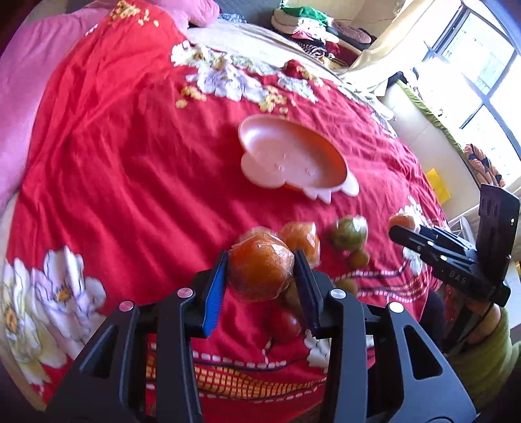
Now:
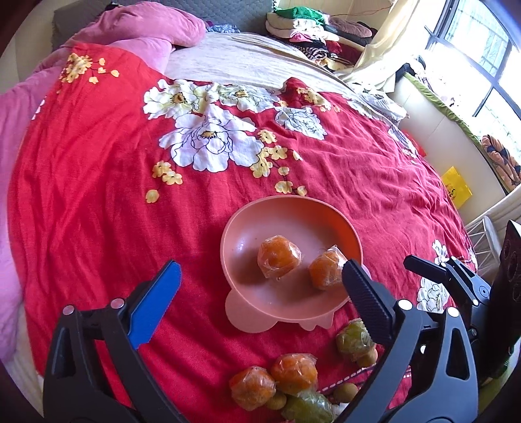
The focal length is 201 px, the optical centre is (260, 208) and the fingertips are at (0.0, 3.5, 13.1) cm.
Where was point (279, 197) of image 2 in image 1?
[282, 119]
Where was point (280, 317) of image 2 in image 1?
[287, 178]
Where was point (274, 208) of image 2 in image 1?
[277, 125]
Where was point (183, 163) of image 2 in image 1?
[207, 91]
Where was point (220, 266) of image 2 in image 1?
[237, 141]
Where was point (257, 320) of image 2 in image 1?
[268, 176]
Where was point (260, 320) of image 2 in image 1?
[271, 177]
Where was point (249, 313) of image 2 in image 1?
[261, 170]
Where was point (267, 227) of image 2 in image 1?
[272, 136]
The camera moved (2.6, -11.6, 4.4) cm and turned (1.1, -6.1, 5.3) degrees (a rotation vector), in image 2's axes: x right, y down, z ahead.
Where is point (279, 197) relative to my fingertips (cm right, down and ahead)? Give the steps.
Same point in image 1: (282, 119)
Lens distortion: too large to triangulate
Depth by eye ~ 22.2 cm
Right of the camera = (x - centre x) * depth / focal length = (279 - 260) * 22.2 / 201 = 2.1 cm
Down from the camera = (y - centre y) * depth / focal length = (197 - 208) * 22.2 / 201 = -1.2 cm
From the fingertips = (right, down, depth) - fingertips = (2.1, -1.2, 22.2) - (0.0, 3.5, 13.1) = (2.1, -4.7, 9.1) cm
If I closed now, would that point be between the fingertips? no
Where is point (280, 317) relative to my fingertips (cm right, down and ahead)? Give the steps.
Same point in image 1: (287, 178)
Lens distortion: too large to triangulate
Depth by eye ~ 15.7 cm
Right of the camera ~ 1.8 cm
Down from the camera ~ 9.5 cm
From the fingertips = (right, down, depth) - fingertips = (1.8, 9.5, 15.7) - (0.0, 3.5, 13.1) = (1.8, 6.0, 2.6) cm
If I closed now, would that point be between the fingertips? no
